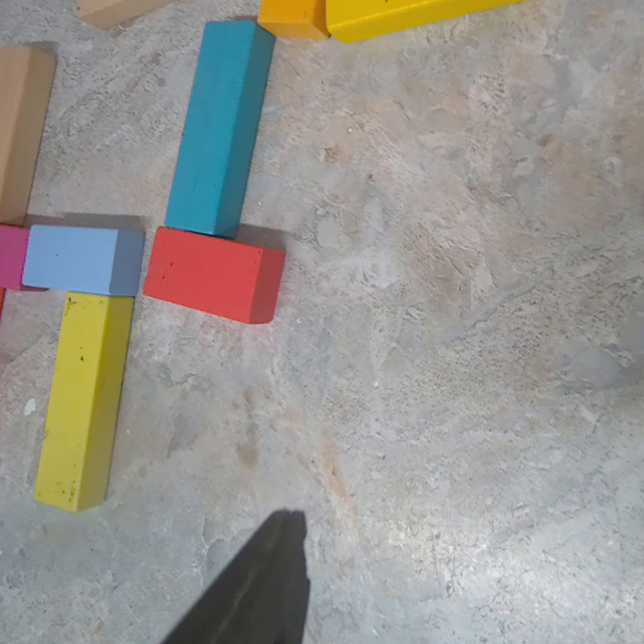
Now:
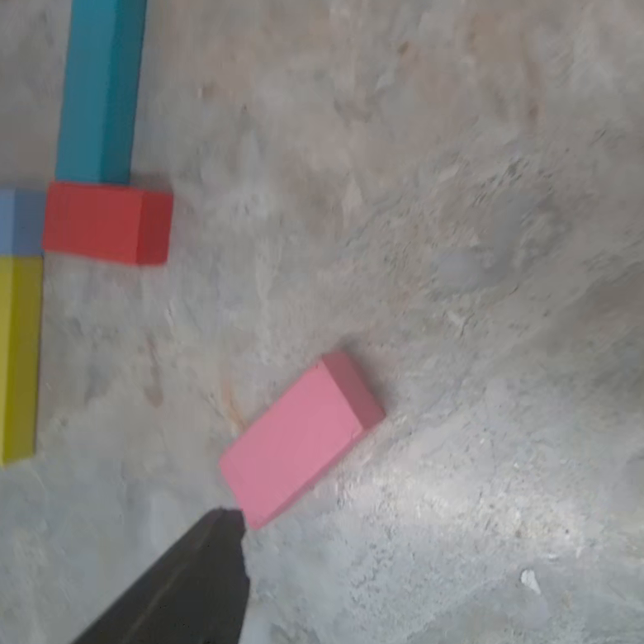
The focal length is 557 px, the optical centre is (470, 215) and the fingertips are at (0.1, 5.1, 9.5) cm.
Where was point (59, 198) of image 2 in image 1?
[165, 243]
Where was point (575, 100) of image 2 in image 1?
out of view
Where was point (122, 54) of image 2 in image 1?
[246, 109]
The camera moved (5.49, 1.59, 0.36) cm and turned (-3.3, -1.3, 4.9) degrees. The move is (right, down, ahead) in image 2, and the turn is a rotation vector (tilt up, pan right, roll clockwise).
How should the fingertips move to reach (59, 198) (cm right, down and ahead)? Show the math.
Match in image 1: (165, 243)
Lens distortion: small
Corrected for the turn = (165, 243) rotated by (3.3, 1.3, -4.9) degrees = (184, 236)
Parallax in x = 184 - 59 = 125 px
Pixels from centre = 184 - 470 = -286 px
Depth = (focal length * move right - pixels from centre * move ahead) / parallax = (557 * 5.49 - (-286) * 0.36) / 125 = (3057.93 - (-102.96)) / 125 = 3160.89 / 125 = 25.3 cm
Right of the camera = (x - centre x) * depth / focal length = (59 - 470) * 25.3 / 557 = -18.7 cm
Down from the camera = (y - centre y) * depth / focal length = (198 - 215) * 25.3 / 557 = -0.8 cm
Offset = (right, down, depth) - fingertips = (-18.7, -0.8, 25.3) - (0.1, 5.1, 9.5) = (-18.8, -5.9, 15.8) cm
Between the fingers? no
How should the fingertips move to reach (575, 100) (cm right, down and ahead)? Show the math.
Match in image 1: out of view, so can't triangulate
Depth: about 18.0 cm
Right of the camera: about 3.4 cm
Down from the camera: about -3.5 cm
Offset = (right, down, depth) - fingertips = (3.4, -3.5, 18.0) - (0.1, 5.1, 9.5) = (3.3, -8.6, 8.5) cm
Between the fingers? no
